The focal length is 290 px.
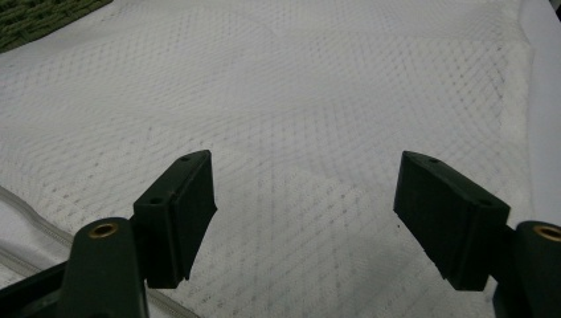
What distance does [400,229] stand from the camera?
13.1 cm

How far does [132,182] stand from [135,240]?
0.11m

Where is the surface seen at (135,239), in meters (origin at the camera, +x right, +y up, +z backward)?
(-0.032, -0.018, -0.064)

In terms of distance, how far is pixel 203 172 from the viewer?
0.09m

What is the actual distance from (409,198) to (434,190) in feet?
0.05

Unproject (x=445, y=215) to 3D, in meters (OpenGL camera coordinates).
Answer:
(0.044, -0.015, -0.076)

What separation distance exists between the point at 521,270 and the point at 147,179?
0.16 meters

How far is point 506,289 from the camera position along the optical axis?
0.06 metres

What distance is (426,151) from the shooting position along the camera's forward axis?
162mm

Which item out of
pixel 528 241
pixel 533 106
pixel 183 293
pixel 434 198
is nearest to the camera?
pixel 528 241

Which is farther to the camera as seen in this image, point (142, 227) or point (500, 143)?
point (500, 143)

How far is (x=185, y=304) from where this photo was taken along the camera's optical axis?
0.11m

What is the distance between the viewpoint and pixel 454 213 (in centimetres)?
7.2

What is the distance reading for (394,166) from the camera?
6.14 inches

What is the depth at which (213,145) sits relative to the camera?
173 millimetres

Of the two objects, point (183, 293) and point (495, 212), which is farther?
point (183, 293)

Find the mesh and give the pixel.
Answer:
[304,100]
